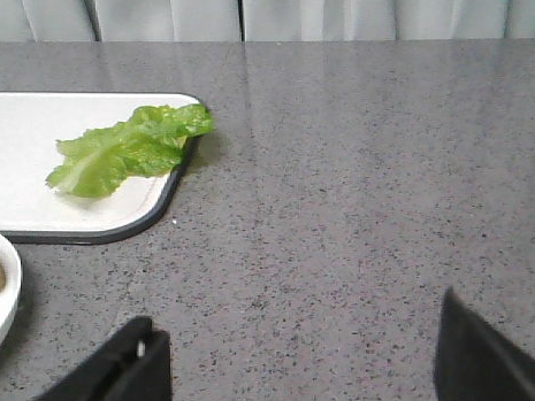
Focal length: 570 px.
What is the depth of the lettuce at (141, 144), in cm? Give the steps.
Physical size ≈ 14.6 cm
Edge pixels: (48, 183), (210, 116)
Size in pixels = √((210 - 48)² + (183 - 116)²) = 175 px
Distance = focal length · physical size / size in pixels = 570 · 14.6 / 175 = 47.6 cm
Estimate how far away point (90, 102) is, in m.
0.590
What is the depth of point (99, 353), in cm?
9.6
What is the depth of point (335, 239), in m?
0.400
